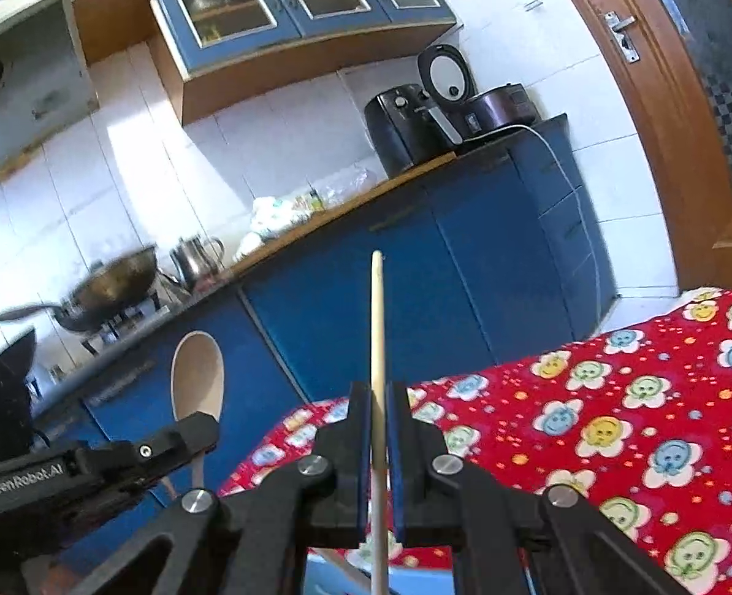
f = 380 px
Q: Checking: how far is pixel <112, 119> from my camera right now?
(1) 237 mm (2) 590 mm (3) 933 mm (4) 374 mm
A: 3
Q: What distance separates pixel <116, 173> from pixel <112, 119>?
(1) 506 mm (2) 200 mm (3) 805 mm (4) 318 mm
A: 2
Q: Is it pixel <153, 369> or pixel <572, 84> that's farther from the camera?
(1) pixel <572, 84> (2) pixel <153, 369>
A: 1
